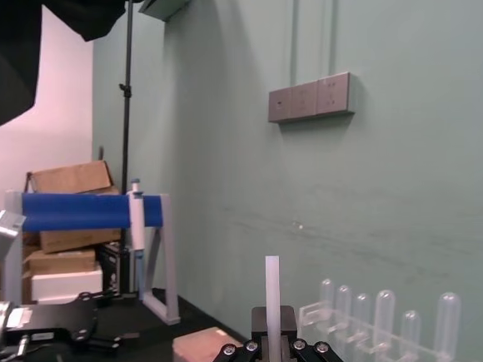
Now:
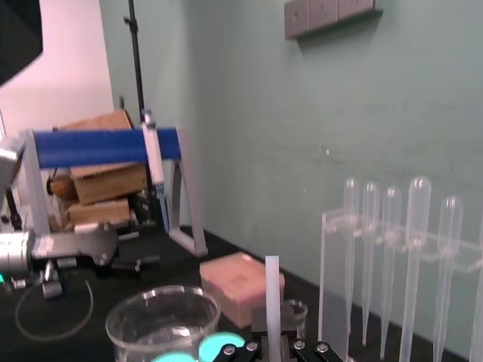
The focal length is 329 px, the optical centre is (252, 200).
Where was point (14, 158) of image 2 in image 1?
[14, 235]
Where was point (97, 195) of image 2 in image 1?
[62, 245]
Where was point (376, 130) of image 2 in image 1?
[346, 213]
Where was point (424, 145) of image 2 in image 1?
[388, 231]
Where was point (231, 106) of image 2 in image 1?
[212, 172]
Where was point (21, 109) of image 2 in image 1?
out of view
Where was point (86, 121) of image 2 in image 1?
[63, 169]
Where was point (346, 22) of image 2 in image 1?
[323, 116]
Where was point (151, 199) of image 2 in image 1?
[122, 255]
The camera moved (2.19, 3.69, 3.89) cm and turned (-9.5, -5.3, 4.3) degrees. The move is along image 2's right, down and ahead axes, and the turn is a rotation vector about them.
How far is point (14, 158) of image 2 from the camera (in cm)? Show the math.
In image 1: (14, 235)
Lens distortion: small
Without the rotation = (14, 235) rotated by (9.5, 5.3, -4.3) degrees = (60, 195)
Shift in x = 60 - 14 = 46 px
Pixels from centre = 60 - 252 = -192 px
Depth = (focal length · move right - pixels from centre · move ahead) / shift = (329 · 2.19 - (-192) · 3.89) / 46 = (720.51 - (-746.88)) / 46 = 1467.39 / 46 = 31.9 cm
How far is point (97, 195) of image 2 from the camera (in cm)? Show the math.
In image 1: (62, 245)
Lens distortion: small
Without the rotation = (62, 245) rotated by (9.5, 5.3, -4.3) degrees = (104, 202)
Shift in x = 104 - 97 = 7 px, too small to triangulate
Depth by eye ≈ 178.7 cm
